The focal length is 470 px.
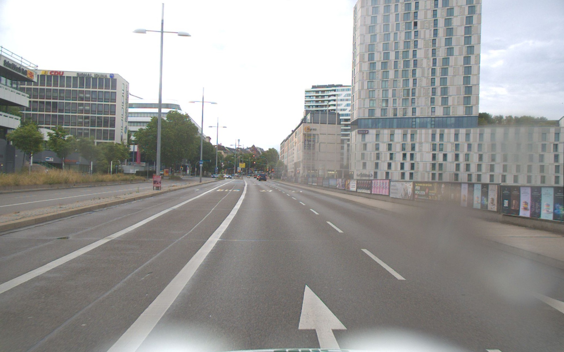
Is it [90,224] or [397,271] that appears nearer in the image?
[397,271]

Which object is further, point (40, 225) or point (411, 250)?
point (40, 225)

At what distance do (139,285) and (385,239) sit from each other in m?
6.67

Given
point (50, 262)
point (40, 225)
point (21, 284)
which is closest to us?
point (21, 284)

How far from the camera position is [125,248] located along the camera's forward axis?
9755mm

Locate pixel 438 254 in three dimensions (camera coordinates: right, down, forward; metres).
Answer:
(3.01, 1.54, 9.42)

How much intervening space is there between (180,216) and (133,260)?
8.80m

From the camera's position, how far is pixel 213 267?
7.83 metres

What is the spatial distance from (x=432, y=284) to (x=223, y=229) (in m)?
7.60

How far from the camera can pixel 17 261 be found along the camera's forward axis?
8202mm

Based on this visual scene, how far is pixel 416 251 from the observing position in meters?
9.64

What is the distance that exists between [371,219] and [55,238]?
32.9 feet

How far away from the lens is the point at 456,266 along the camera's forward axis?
26.8ft

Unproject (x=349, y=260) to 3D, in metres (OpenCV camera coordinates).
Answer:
(1.15, 1.52, 8.67)

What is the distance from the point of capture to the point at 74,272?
740cm

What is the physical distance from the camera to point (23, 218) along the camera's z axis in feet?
46.1

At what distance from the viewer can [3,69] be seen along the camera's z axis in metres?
71.4

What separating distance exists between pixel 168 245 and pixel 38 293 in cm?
439

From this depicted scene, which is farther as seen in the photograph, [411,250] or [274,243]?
[274,243]

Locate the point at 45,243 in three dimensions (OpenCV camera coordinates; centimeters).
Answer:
(-532, 147, 1046)

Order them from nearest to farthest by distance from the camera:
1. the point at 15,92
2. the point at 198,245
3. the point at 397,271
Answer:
the point at 397,271 < the point at 198,245 < the point at 15,92

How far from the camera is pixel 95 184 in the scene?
56058 mm

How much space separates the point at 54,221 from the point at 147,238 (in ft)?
19.0
